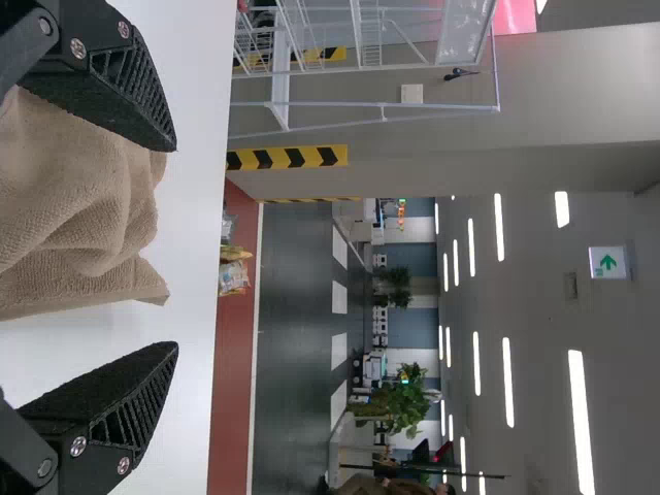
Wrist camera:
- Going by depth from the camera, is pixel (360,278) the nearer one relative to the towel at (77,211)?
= No.
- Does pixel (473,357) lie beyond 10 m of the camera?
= No.
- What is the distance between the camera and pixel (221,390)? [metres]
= 2.48
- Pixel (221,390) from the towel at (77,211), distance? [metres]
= 2.48
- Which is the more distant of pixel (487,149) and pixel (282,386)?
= pixel (282,386)
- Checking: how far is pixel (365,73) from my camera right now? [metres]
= 2.34
